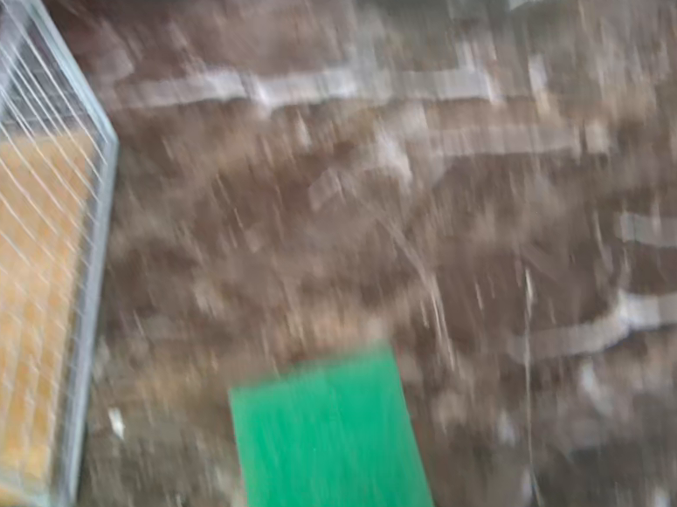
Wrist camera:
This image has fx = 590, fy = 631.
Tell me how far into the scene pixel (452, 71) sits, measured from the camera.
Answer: Depth: 362mm.
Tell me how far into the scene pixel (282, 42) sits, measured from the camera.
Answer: Depth: 395mm.
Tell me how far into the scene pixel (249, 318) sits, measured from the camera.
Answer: Depth: 287mm.
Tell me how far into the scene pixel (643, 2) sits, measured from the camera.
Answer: Depth: 377mm.
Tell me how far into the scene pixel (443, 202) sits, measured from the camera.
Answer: Depth: 310mm.
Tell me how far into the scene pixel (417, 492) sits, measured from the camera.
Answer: Depth: 211mm.
